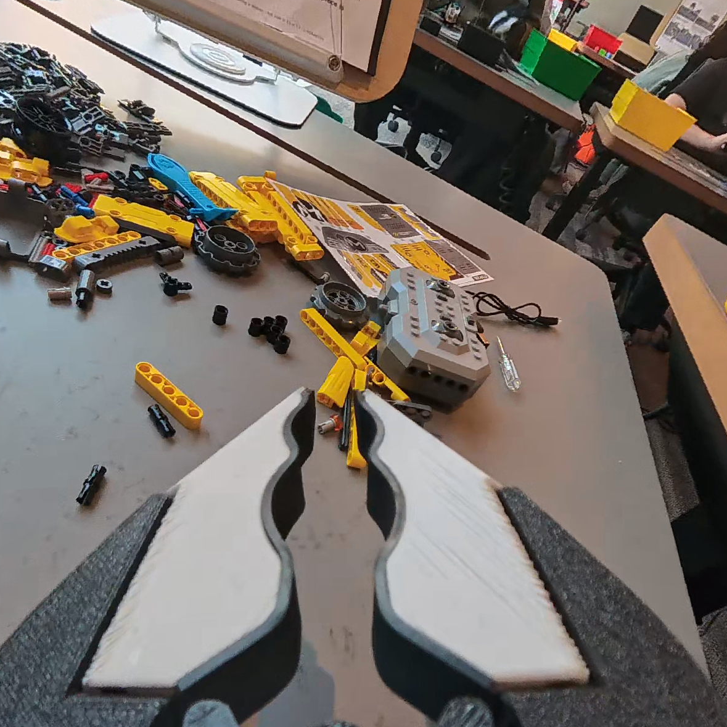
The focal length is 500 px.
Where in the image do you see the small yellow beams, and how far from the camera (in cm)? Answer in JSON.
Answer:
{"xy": [343, 372], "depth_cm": 27.7}

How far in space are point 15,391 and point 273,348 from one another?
4.96 inches

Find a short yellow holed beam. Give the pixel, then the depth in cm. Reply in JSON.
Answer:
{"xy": [168, 386], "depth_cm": 21.8}

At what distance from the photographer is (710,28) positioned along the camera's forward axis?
3.697 meters

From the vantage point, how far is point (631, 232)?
88.84 inches

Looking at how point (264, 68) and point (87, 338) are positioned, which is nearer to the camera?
point (87, 338)

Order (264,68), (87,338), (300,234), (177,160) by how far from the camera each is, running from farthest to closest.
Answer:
(264,68)
(177,160)
(300,234)
(87,338)

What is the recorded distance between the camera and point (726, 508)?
32.4 centimetres

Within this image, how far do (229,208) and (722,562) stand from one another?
396mm

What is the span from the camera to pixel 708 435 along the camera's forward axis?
37.2 centimetres

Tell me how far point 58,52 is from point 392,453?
534 mm

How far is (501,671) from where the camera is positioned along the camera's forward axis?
60 millimetres

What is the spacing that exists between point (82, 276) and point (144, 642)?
9.15 inches

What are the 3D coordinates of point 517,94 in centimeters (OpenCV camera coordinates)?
(41.7, -71.5, 154.4)

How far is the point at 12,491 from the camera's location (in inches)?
6.37

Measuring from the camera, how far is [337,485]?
22.3 cm

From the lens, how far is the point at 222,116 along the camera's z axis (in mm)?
518

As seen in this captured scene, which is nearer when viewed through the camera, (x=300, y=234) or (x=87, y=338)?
(x=87, y=338)

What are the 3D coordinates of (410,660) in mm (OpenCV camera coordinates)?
(7, 42, 65)
